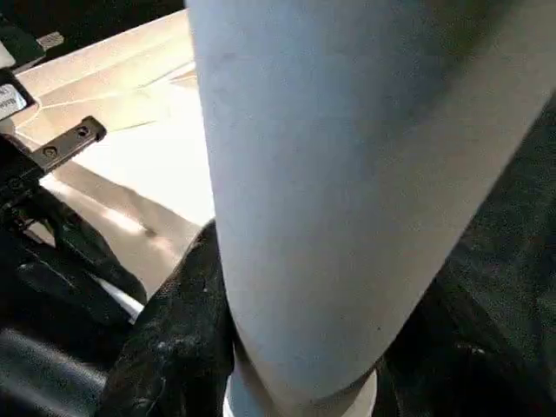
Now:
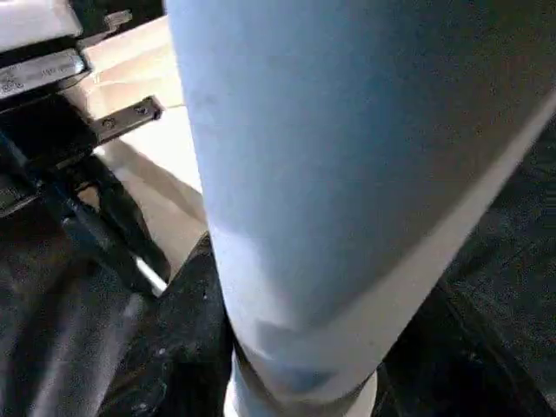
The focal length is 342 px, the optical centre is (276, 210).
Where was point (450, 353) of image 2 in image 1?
on the gripper
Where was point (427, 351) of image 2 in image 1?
on the gripper
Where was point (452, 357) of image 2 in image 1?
on the gripper
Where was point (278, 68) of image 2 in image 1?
out of view
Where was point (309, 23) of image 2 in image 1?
out of view
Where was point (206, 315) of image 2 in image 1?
on the gripper
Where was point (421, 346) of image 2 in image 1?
on the gripper
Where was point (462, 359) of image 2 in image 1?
on the gripper
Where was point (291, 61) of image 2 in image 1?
out of view
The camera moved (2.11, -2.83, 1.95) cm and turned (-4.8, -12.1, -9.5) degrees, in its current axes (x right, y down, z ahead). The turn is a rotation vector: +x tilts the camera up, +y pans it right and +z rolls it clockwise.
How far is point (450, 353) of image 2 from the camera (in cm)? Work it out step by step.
In image 1: it moves with the camera, so can't triangulate
Depth by eye ~ 6.4 cm
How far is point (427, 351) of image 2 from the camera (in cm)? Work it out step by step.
In image 1: it moves with the camera, so can't triangulate
Depth by eye ~ 6.9 cm
